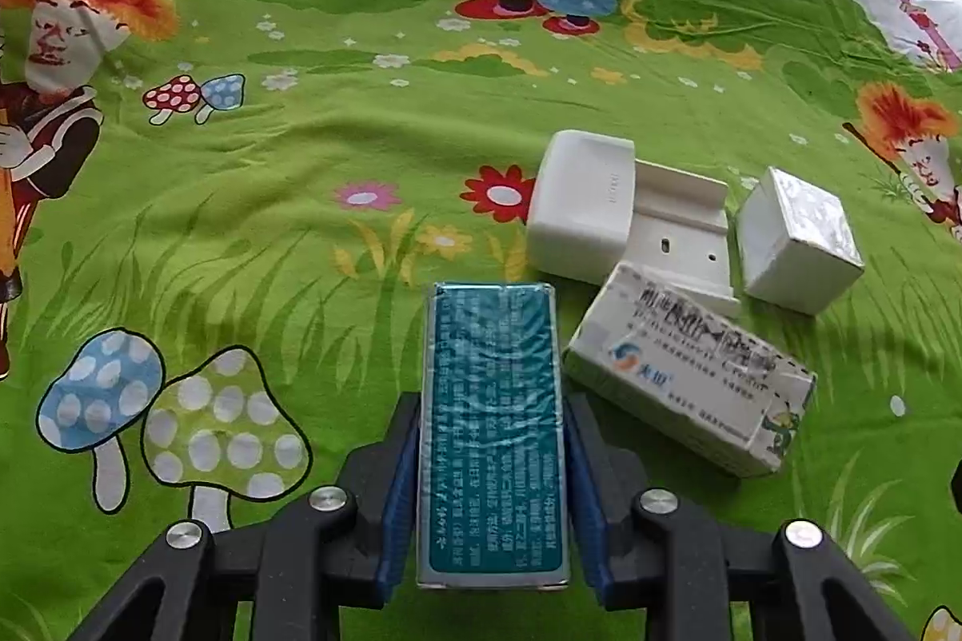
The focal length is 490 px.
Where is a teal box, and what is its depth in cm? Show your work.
Position in the image: (491, 429)
Edges: (419, 436), (564, 436)
Size in the image = 564 - 419 = 145 px
True size ≈ 3.0 cm
Depth = focal length * true size / size in the image = 490 * 3.0 / 145 = 10.1 cm
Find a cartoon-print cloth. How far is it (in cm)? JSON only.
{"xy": [259, 221], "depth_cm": 17.8}
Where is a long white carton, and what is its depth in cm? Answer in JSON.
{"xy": [691, 373], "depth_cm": 12.7}
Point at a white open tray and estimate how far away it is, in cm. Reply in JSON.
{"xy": [675, 237], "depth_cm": 18.9}
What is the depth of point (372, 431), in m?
0.137
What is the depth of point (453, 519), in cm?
9.0
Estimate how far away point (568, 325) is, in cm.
16.4
